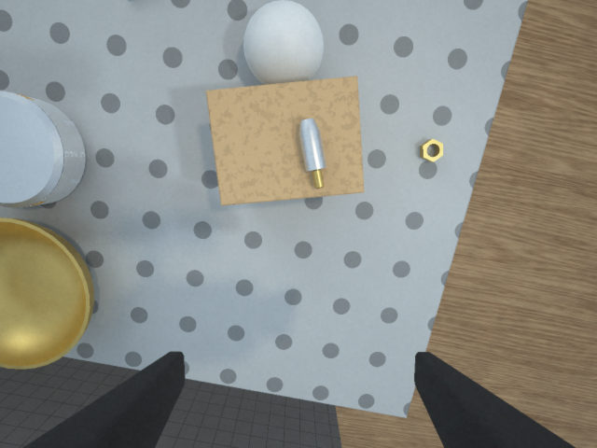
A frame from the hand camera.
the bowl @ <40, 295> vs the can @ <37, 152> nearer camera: The can
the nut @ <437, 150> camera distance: 27.6 cm
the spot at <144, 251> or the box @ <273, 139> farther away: The spot at <144, 251>
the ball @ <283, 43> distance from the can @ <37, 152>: 19.4 cm
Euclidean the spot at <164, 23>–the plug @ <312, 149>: 18.0 cm
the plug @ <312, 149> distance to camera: 18.4 cm
